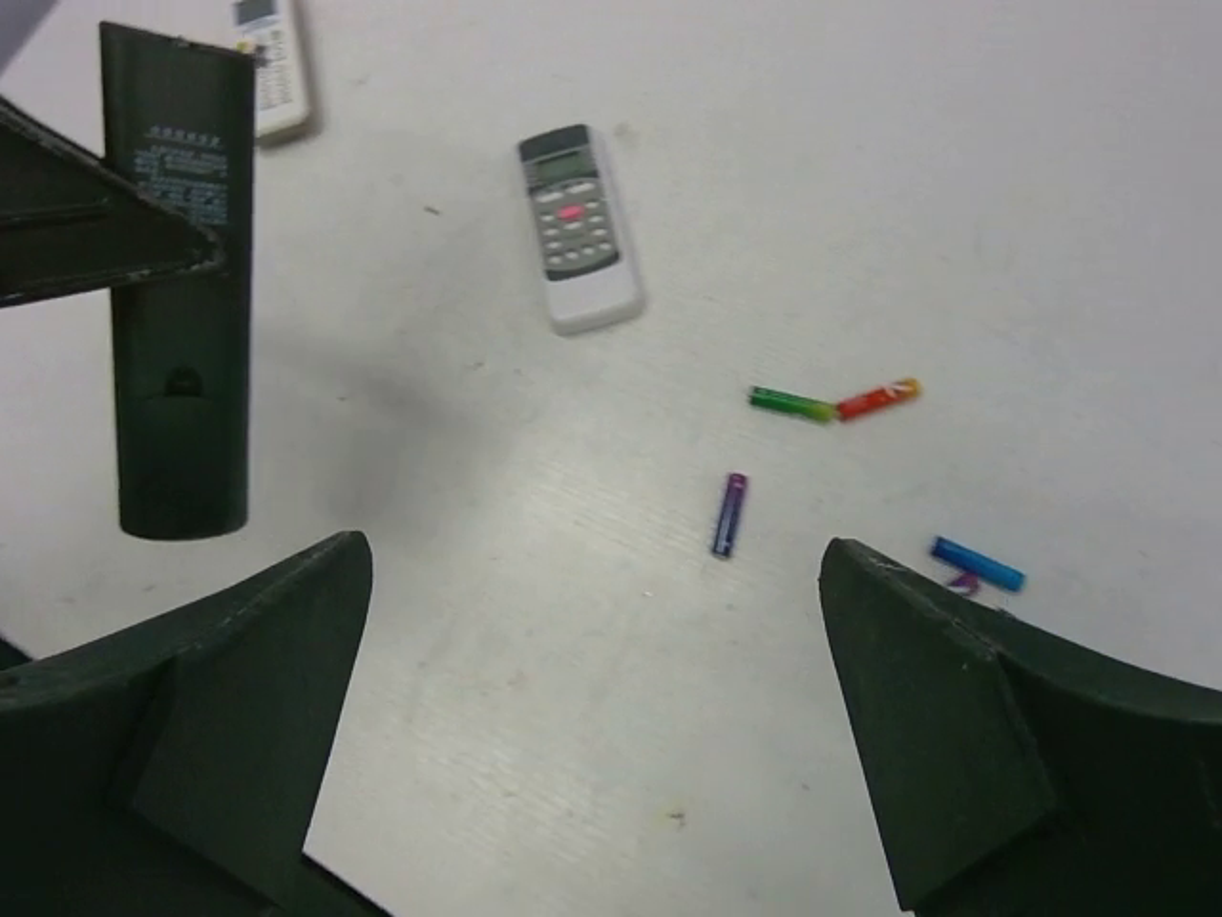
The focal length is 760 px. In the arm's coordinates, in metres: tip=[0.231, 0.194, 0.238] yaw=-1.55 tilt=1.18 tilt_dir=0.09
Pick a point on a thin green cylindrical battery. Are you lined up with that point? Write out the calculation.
Thin green cylindrical battery: at (770, 400)
Going straight down, the gripper lands at: (679, 636)
Gap right in the image ≈ 0.052 m
Gap up in the image ≈ 0.120 m
Image right, in the arm's axes = (cos(yaw), sin(yaw)) = (cos(-1.55), sin(-1.55)) = (0.021, -1.000)
Image up, in the arm's axes = (-sin(yaw), cos(yaw)) = (1.000, 0.021)
Move = gap right × image right + gap up × image up = 0.052 × (0.021, -1.000) + 0.120 × (1.000, 0.021) = (0.121, -0.049) m
Target = tip + move = (0.231, 0.194) + (0.121, -0.049) = (0.352, 0.145) m
Length of the move = √(0.121² + (-0.049)²) = 0.131 m
Lined up (within 0.02 m)? 0.131 ≥ 0.02, so no
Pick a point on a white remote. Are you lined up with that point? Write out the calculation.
White remote: at (579, 218)
Going straight down, the gripper lands at: (679, 636)
Gap right in the image ≈ -0.048 m
Gap up in the image ≈ 0.233 m
Image right, in the arm's axes = (cos(yaw), sin(yaw)) = (cos(-1.55), sin(-1.55)) = (0.021, -1.000)
Image up, in the arm's axes = (-sin(yaw), cos(yaw)) = (1.000, 0.021)
Move = gap right × image right + gap up × image up = -0.048 × (0.021, -1.000) + 0.233 × (1.000, 0.021) = (0.232, 0.053) m
Target = tip + move = (0.231, 0.194) + (0.232, 0.053) = (0.463, 0.247) m
Length of the move = √(0.232² + 0.053²) = 0.238 m
Lined up (within 0.02 m)? 0.238 ≥ 0.02, so no
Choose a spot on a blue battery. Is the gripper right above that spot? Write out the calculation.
Blue battery: at (957, 554)
Going straight down, the gripper lands at: (679, 636)
Gap right in the image ≈ 0.135 m
Gap up in the image ≈ 0.035 m
Image right, in the arm's axes = (cos(yaw), sin(yaw)) = (cos(-1.55), sin(-1.55)) = (0.021, -1.000)
Image up, in the arm's axes = (-sin(yaw), cos(yaw)) = (1.000, 0.021)
Move = gap right × image right + gap up × image up = 0.135 × (0.021, -1.000) + 0.035 × (1.000, 0.021) = (0.038, -0.134) m
Target = tip + move = (0.231, 0.194) + (0.038, -0.134) = (0.269, 0.060) m
Length of the move = √(0.038² + (-0.134)²) = 0.139 m
Lined up (within 0.02 m)? 0.139 ≥ 0.02, so no
